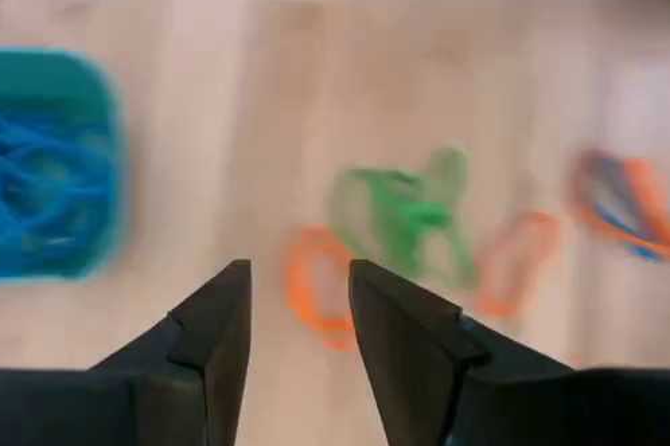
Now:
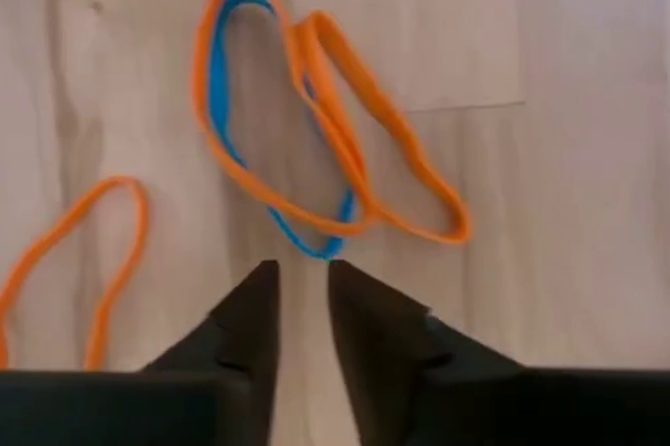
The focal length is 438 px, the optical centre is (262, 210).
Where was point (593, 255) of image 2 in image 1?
out of view
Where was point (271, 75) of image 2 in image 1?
[599, 183]
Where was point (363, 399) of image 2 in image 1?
on the gripper
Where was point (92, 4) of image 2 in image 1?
[534, 136]
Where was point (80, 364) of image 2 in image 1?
[507, 293]
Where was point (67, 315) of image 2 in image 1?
[505, 269]
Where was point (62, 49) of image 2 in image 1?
[520, 152]
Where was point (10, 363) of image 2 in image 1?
[478, 286]
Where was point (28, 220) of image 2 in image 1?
[496, 223]
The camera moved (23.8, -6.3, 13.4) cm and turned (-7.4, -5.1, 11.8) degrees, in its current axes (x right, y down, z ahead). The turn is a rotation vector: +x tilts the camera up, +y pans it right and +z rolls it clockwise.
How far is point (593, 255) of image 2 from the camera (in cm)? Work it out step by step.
Match in image 1: out of view, so can't triangulate
Estimated depth ~ 13.4 cm
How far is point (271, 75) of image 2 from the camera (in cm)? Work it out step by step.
Match in image 1: (599, 183)
Lens distortion: small
Corrected for the turn = (599, 183) rotated by (7.4, 5.1, -11.8) degrees = (656, 41)
Parallax in x = 656 - 271 = 385 px
Pixels from centre = 656 - 262 = 394 px
Depth = (focal length * move right - pixels from centre * move ahead) / parallax = (438 * 23.8 - 394 * 13.4) / 385 = (10424.4 - 5279.6) / 385 = 5144.8 / 385 = 13.4 cm
